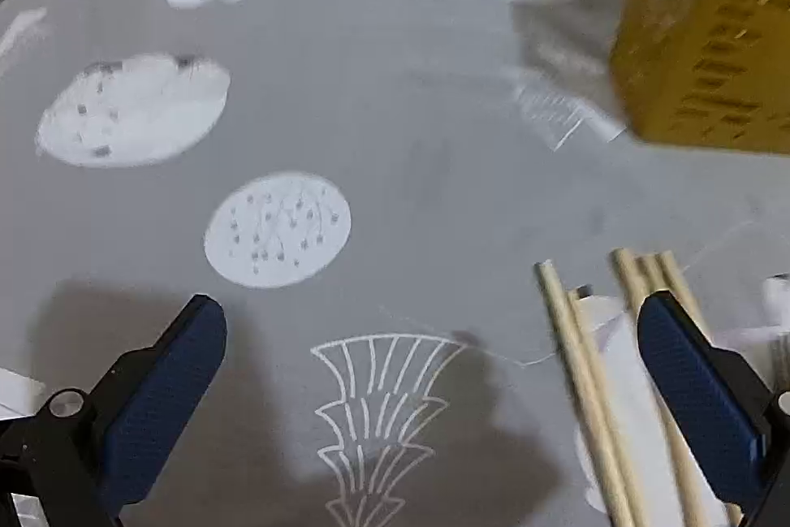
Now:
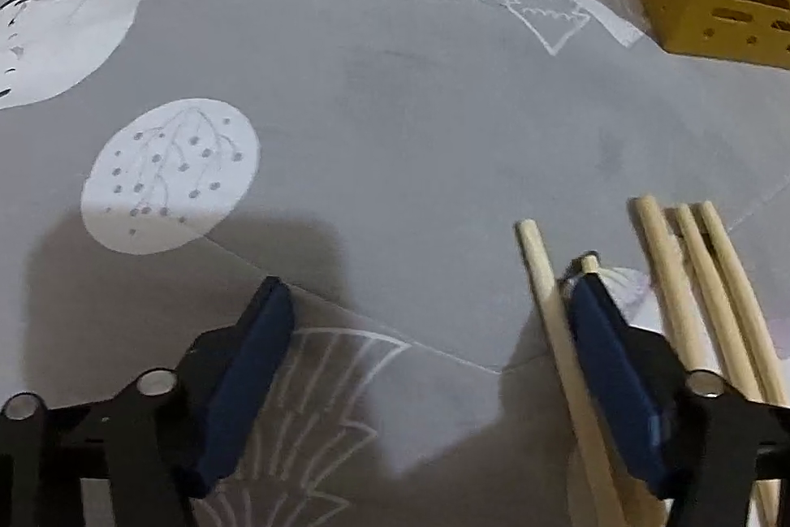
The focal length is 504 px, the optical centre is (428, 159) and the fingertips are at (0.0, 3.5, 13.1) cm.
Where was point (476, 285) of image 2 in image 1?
[508, 306]
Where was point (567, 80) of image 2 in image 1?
[567, 167]
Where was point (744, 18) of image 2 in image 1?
[701, 115]
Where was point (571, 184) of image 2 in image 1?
[568, 240]
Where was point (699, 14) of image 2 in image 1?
[665, 114]
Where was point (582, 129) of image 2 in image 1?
[577, 202]
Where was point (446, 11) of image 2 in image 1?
[475, 112]
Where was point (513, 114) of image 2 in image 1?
[529, 192]
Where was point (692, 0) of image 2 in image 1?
[660, 104]
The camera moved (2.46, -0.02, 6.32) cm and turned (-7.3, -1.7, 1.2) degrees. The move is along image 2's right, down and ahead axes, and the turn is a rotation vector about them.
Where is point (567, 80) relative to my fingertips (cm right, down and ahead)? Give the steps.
Same point in image 1: (567, 167)
Lens distortion: too large to triangulate
Depth ≈ 16.4 cm
Right of the camera ≈ 4.7 cm
Down from the camera ≈ -2.6 cm
From the fingertips = (right, down, depth) - fingertips = (4.7, -2.6, 16.4) - (0.0, 3.5, 13.1) = (4.7, -6.1, 3.3) cm
Between the fingers? no
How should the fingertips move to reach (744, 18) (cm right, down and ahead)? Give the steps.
Same point in image 1: (701, 115)
Lens distortion: too large to triangulate
Depth ≈ 16.3 cm
Right of the camera ≈ 12.4 cm
Down from the camera ≈ -5.5 cm
From the fingertips = (right, down, depth) - fingertips = (12.4, -5.5, 16.3) - (0.0, 3.5, 13.1) = (12.4, -9.0, 3.2) cm
Between the fingers? no
